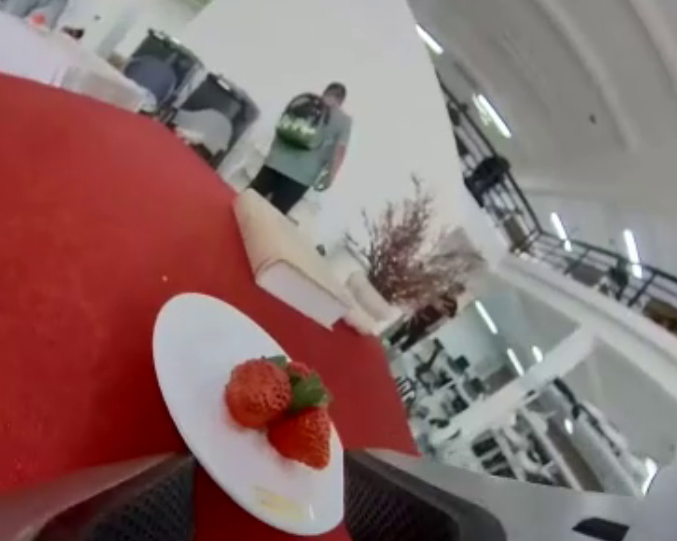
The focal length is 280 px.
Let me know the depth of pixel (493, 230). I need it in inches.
187.7in.
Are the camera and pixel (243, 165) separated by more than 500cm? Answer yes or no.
No.
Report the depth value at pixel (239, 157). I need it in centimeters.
281.0cm.
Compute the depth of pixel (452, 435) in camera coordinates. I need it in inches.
111.2in.
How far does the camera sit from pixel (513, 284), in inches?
174.5in.
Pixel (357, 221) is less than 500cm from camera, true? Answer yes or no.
Yes.
